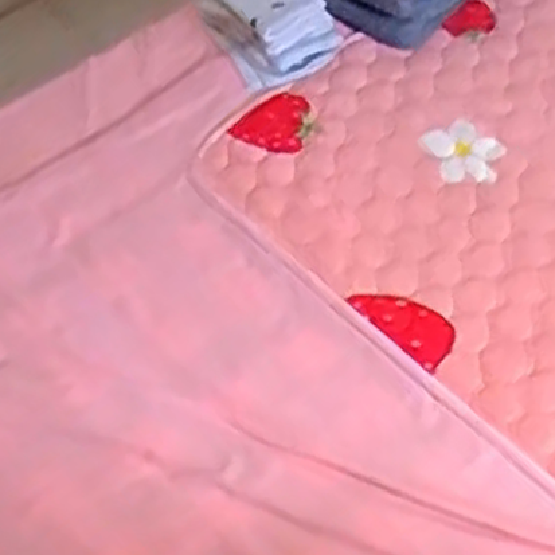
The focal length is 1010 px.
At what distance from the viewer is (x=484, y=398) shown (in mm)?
950

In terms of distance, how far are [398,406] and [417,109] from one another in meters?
0.388

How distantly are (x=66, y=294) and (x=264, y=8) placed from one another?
411 mm

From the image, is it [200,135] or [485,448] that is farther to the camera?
[200,135]

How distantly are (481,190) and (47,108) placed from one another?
0.519 m

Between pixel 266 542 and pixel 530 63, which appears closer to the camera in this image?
pixel 266 542

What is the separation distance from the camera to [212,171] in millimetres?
1145

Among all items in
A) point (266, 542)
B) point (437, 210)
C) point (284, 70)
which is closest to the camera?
point (266, 542)

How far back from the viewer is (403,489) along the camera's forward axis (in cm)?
90.7

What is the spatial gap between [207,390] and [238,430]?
57mm

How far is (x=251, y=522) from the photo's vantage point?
2.904 ft

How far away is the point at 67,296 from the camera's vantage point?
1058 mm

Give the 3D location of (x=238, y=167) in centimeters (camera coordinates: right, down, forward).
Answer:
(-4.3, -12.3, 114.1)

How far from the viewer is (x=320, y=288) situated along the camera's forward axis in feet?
3.432

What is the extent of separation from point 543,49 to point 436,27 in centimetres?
13.3

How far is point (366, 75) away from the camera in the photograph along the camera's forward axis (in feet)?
3.959

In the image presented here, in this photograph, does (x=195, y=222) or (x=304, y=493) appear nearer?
(x=304, y=493)

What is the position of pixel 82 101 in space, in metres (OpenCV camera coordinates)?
(-0.231, -0.209, 1.220)

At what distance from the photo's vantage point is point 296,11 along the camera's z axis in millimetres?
1192

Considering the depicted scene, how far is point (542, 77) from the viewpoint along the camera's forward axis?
3.884ft

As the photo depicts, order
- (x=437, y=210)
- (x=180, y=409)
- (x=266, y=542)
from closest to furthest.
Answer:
(x=266, y=542)
(x=180, y=409)
(x=437, y=210)

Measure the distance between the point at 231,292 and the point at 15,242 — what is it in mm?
246

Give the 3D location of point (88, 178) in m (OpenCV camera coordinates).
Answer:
(-0.212, -0.111, 1.151)
